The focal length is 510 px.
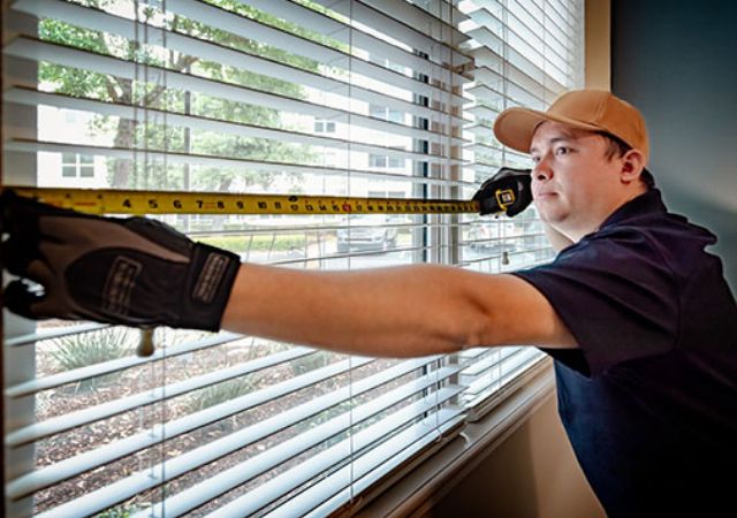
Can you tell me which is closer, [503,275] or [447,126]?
[503,275]

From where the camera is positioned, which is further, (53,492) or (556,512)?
(556,512)

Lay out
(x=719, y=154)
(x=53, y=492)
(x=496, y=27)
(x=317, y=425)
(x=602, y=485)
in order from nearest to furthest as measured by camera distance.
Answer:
(x=53, y=492) → (x=317, y=425) → (x=602, y=485) → (x=496, y=27) → (x=719, y=154)

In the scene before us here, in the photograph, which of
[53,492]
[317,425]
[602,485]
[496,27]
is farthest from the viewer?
[496,27]

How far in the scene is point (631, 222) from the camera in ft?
3.36

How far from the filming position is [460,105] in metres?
1.43

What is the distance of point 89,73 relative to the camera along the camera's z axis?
720 millimetres

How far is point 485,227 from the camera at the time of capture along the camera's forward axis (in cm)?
167

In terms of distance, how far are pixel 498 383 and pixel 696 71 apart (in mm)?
2108

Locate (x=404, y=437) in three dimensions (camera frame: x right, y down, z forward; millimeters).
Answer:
(90, 444, 1275)

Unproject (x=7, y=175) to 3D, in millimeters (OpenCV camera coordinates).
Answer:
(-398, -92, 567)

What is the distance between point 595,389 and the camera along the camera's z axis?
46.8 inches

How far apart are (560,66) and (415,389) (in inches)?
70.3

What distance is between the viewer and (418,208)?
114 cm

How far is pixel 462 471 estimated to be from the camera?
52.1 inches

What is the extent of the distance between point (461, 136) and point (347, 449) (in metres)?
0.93

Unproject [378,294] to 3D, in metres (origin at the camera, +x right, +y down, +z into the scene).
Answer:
(0.01, 0.04, 0.62)

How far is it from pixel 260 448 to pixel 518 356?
4.12 ft

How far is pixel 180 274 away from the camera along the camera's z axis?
0.53m

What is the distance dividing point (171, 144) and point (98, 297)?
0.34 m

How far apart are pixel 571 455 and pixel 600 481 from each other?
36.7 inches

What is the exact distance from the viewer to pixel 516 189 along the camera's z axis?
1.42 meters

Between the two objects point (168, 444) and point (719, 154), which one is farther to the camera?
point (719, 154)
